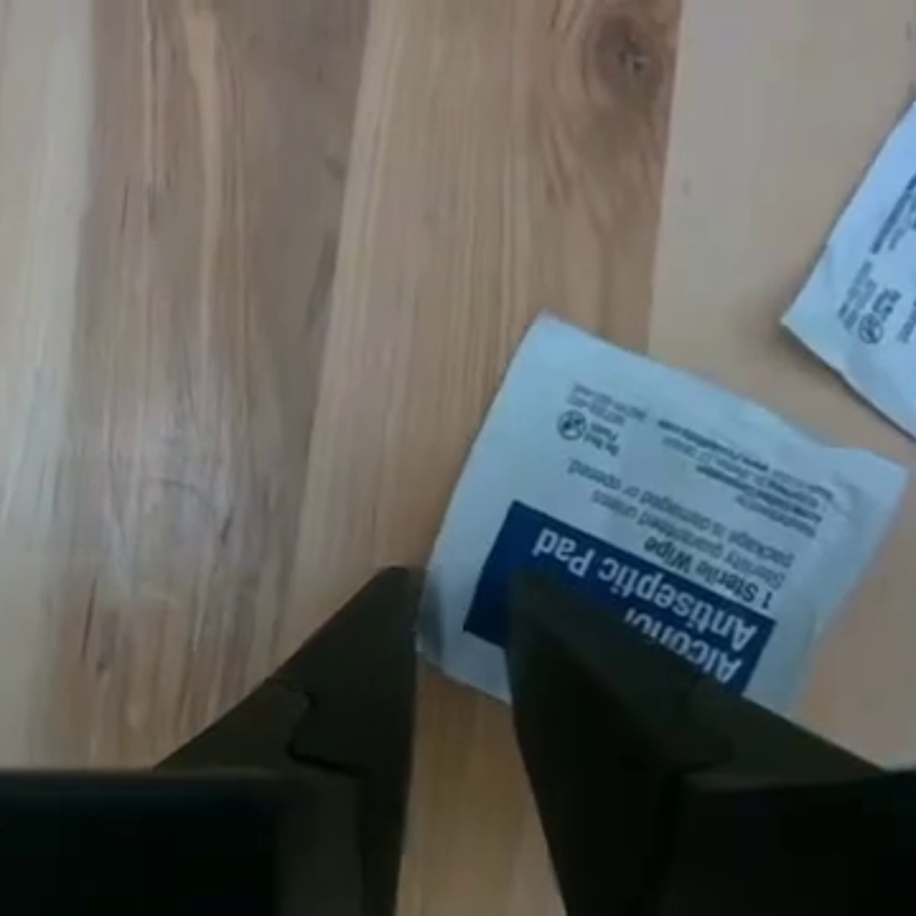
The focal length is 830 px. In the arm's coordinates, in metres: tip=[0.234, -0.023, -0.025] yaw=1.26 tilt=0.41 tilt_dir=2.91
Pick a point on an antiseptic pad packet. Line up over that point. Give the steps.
Antiseptic pad packet: pixel (665, 548)
Where the gripper would land: (465, 609)
Error right in the picture ≈ 0.024 m
Error up in the picture ≈ 0.008 m
Picture right, in the arm's axes = (cos(yaw), sin(yaw)) = (cos(1.26), sin(1.26)) = (0.306, 0.952)
Picture up, in the arm's axes = (-sin(yaw), cos(yaw)) = (-0.952, 0.306)
Move = error right * picture right + error up * picture up = 0.024 * (0.306, 0.952) + 0.008 * (-0.952, 0.306) = (0.000, 0.025) m
Goal = tip + move = (0.234, -0.023) + (0.000, 0.025) = (0.234, 0.002) m
Distance to move = sqrt(0.000^2 + 0.025^2) = 0.025 m
Lined up already (within 0.02 m)? 0.025 >= 0.02, so no
